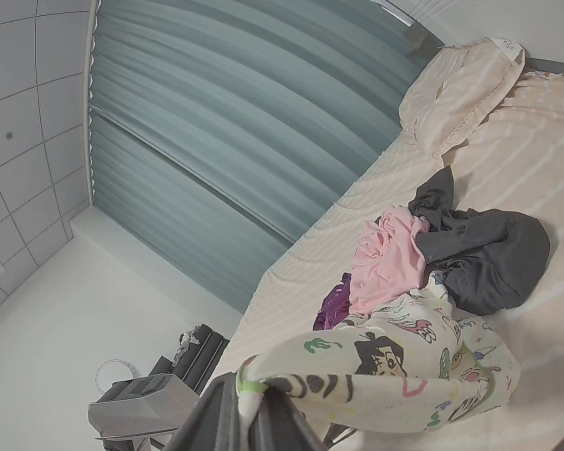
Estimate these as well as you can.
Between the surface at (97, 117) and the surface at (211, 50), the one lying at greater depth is the surface at (97, 117).
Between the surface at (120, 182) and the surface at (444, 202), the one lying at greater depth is the surface at (120, 182).
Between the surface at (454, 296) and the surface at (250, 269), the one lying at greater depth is the surface at (250, 269).
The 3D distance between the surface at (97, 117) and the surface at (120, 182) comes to 0.8 meters.
